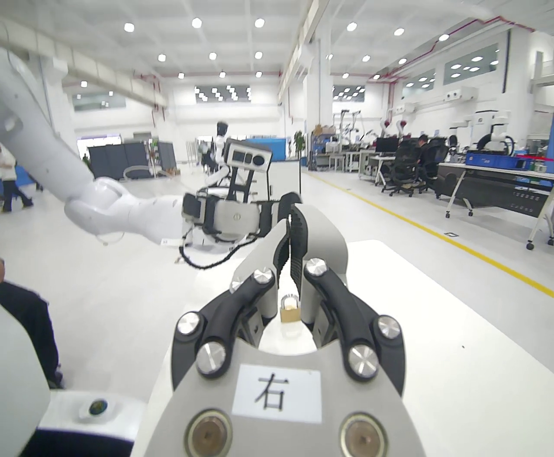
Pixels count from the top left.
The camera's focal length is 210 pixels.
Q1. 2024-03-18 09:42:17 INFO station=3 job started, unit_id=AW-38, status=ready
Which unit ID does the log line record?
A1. AW-38

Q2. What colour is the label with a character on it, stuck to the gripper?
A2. White

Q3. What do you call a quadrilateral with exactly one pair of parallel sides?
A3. It is called a trapezoid, or a trapezium in British English.

Q4. Could you estimate how far pixel <157, 21> is from the camera (cm)?
A4. 395.4

Q5. I want to know how far pixel <227, 162> is from the camera. Report lengths in cm.
A5. 29.0

Q6. Work out which of pixel <506, 238> and the lock @ <289, 308> is closer to the camera.
A6. lock @ <289, 308>

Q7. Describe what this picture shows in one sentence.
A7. A robot gripper is positioned over a white table with a small padlock between its fingers, in a large bright workshop with another robot arm, desks and people in the background.

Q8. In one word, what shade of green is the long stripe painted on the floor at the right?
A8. Yellow

